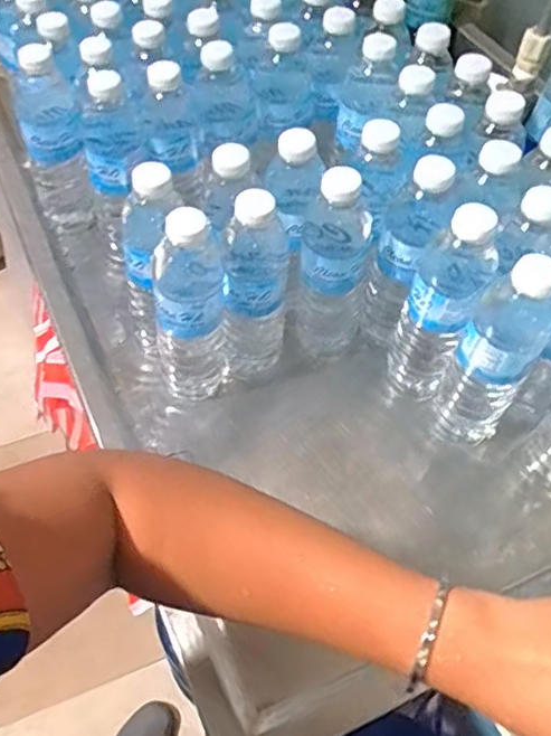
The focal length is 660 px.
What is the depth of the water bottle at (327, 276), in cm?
60.0
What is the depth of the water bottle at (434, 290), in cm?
56.9
